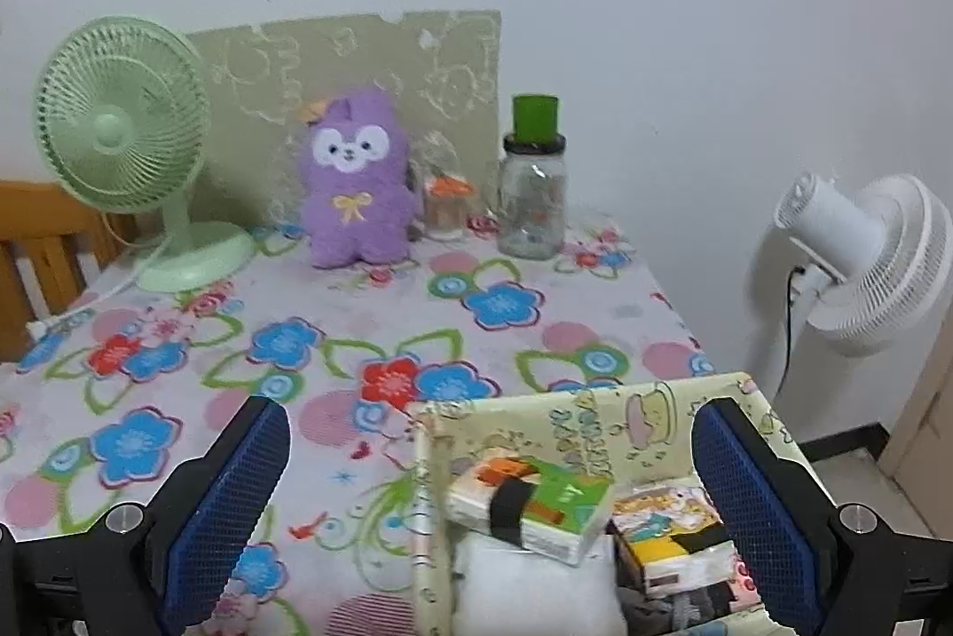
<question>Measured from the camera, is the white floor fan @ (880, 249) closer or farther than the yellow patterned fabric box @ (628, 433)?
(A) farther
(B) closer</question>
<answer>(A)</answer>
<question>Is the 6 centimetres finger gap wide enough to fit the purple plush toy?
(A) No
(B) Yes</question>
<answer>(A)</answer>
<question>select one, left or right: which side of the purple plush toy is the green desk fan @ (121, 96) on in the picture?
(A) right
(B) left</question>
<answer>(B)</answer>
<question>Seen in the photo, is the yellow patterned fabric box @ (628, 433) positioned left or right of the white floor fan @ (880, 249)?
(A) right
(B) left</question>
<answer>(B)</answer>
<question>From the camera's point of view, does the yellow patterned fabric box @ (628, 433) need to move closer or farther to get to the purple plush toy?
(A) closer
(B) farther</question>
<answer>(B)</answer>
<question>Look at the yellow patterned fabric box @ (628, 433). Is the green desk fan @ (121, 96) farther from the camera than that, or closer?
(A) farther
(B) closer</question>
<answer>(A)</answer>
<question>Should the yellow patterned fabric box @ (628, 433) go down or up in the frame in order to reach the purple plush toy?
(A) up
(B) down</question>
<answer>(A)</answer>
